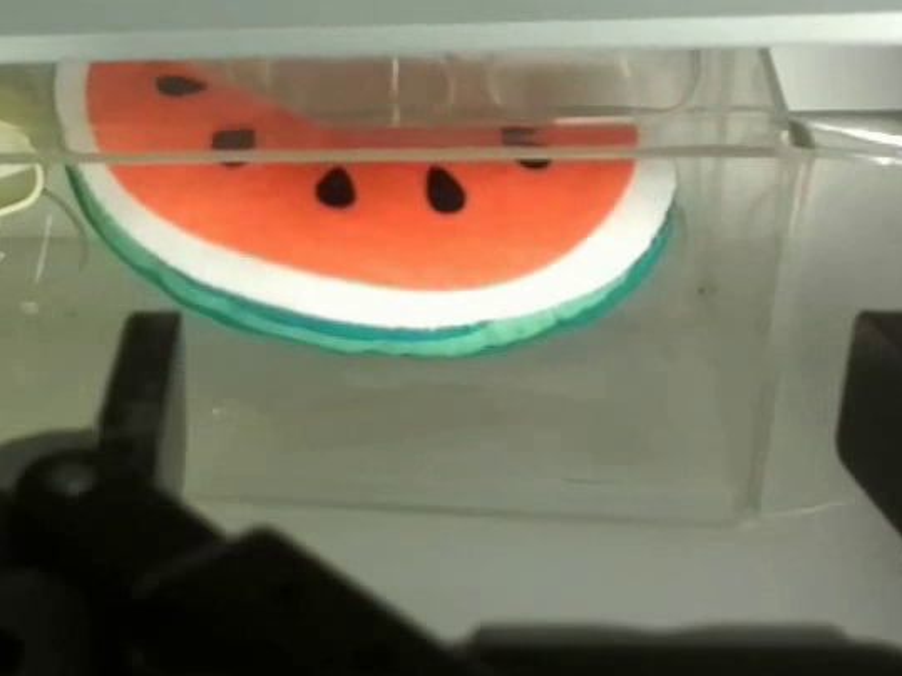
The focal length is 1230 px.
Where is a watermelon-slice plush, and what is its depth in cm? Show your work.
Location: (410, 258)
Endpoints: (73, 180), (654, 262)
Apparent size = √((654 - 73)² + (262 - 180)²) = 587 px
Actual size ≈ 12.2 cm
Distance from the camera = focal length · actual size / apparent size = 1230 · 12.2 / 587 = 25.6 cm
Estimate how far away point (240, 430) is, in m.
0.348
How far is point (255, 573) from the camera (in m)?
0.094
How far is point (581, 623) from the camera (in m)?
0.276
